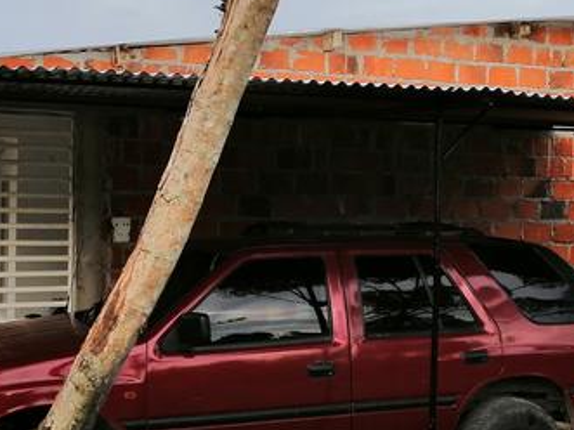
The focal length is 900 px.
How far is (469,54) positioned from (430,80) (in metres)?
0.48

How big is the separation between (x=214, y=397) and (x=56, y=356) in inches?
33.7

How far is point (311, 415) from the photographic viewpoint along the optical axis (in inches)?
198

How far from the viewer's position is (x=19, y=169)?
23.0 ft

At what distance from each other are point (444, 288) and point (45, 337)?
2.35 metres

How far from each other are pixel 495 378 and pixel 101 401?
3.09m

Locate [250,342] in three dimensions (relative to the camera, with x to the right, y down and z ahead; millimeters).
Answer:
(-198, 706, 4972)

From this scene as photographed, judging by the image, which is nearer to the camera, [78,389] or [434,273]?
[78,389]

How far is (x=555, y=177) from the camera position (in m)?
8.28

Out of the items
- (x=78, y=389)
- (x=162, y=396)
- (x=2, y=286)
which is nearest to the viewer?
(x=78, y=389)

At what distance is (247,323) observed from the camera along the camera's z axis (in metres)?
5.01

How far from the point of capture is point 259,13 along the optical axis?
2937 mm

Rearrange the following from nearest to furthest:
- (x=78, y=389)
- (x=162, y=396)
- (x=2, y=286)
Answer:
(x=78, y=389)
(x=162, y=396)
(x=2, y=286)

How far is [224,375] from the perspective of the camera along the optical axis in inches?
191

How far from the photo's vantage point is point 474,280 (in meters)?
5.51

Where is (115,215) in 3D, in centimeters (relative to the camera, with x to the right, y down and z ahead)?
(-135, 1, 714)

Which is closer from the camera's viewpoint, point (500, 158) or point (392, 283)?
point (392, 283)

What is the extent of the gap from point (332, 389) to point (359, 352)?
26 centimetres

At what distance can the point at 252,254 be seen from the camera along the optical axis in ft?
16.9

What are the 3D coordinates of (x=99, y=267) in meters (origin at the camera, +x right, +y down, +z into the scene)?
(-1.48, 0.42, 7.17)

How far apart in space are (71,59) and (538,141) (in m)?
4.22

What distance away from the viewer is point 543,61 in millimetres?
8273

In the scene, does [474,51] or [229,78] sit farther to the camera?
[474,51]
